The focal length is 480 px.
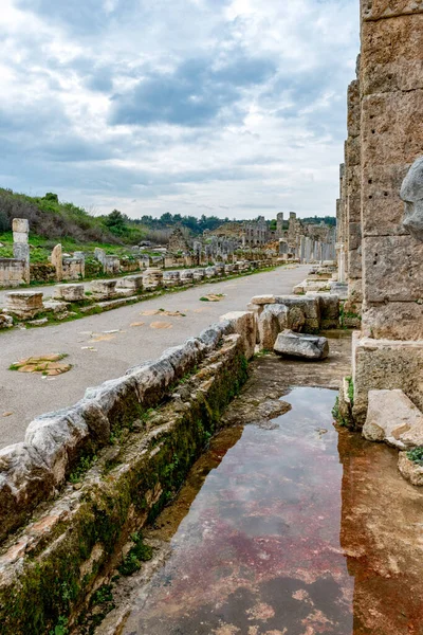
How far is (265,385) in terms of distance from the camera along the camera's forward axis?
626 centimetres

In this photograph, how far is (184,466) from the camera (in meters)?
3.77

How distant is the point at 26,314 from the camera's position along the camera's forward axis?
11109mm

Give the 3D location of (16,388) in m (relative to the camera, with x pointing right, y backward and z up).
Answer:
(-2.46, -6.02, -0.90)

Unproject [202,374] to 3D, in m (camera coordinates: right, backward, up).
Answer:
(-0.10, -5.14, -0.61)

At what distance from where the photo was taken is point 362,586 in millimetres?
2475

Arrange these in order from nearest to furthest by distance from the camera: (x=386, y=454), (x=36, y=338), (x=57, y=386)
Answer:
(x=386, y=454)
(x=57, y=386)
(x=36, y=338)

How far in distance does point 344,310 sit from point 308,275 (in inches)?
587

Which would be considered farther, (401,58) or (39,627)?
(401,58)

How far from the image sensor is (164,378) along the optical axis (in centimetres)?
448

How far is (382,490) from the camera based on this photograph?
342 cm

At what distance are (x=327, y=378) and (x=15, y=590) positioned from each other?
5146 millimetres

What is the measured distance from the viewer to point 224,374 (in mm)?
5547

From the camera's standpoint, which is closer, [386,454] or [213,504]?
[213,504]

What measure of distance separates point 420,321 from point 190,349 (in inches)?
95.4

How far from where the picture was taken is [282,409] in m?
5.31

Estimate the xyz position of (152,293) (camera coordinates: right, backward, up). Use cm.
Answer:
(-210, -1705, 85)

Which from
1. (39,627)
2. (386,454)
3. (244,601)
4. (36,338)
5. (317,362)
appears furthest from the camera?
(36,338)

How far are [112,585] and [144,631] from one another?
1.28 ft

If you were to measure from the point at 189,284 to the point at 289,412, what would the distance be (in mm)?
15780

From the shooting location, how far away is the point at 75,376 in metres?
6.68

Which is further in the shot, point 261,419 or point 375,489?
point 261,419

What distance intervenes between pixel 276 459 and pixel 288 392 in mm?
2044
